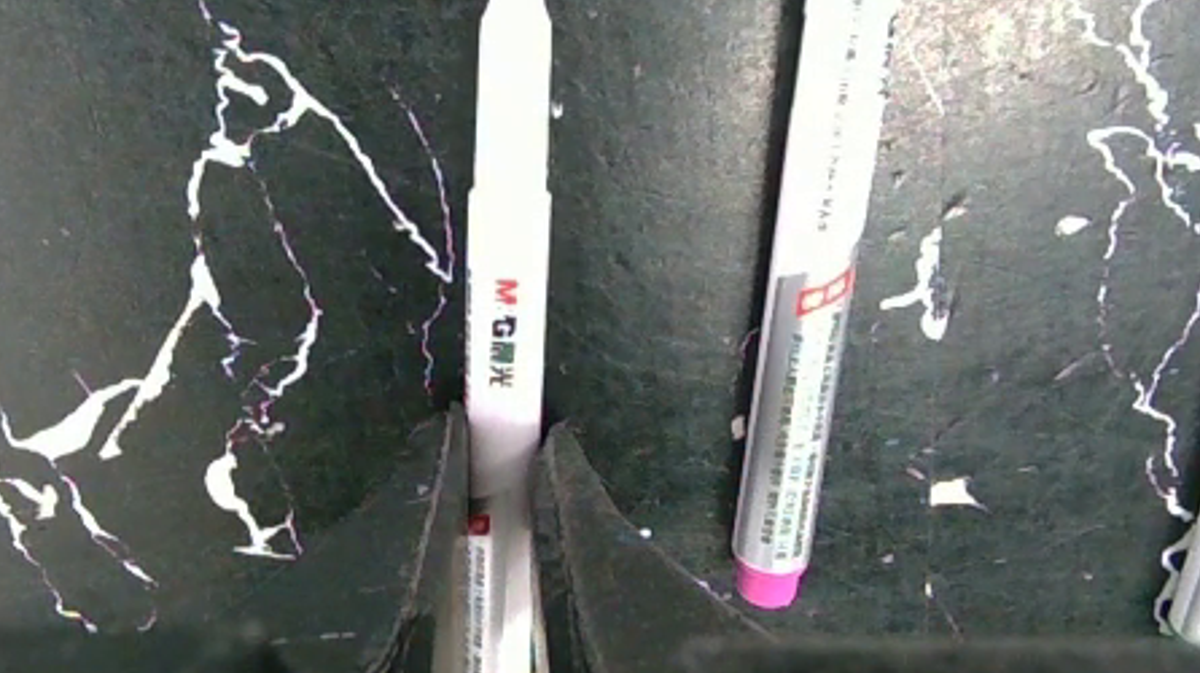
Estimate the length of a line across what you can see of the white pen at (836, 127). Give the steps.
Physical span ~ 1.0 cm
Edge pixels: (788, 121), (879, 133)
Span in the image = sqrt((879 - 788)**2 + (133 - 121)**2) = 92 px
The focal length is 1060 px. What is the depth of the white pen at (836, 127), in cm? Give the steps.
Depth = focal length * physical span / span in the image = 1060 * 1.0 / 92 = 11.5 cm
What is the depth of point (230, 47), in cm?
12.5
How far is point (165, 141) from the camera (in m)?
0.13
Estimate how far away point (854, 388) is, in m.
0.15
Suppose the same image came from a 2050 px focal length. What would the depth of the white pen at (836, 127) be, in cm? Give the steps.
Depth = focal length * physical span / span in the image = 2050 * 1.0 / 92 = 22.3 cm
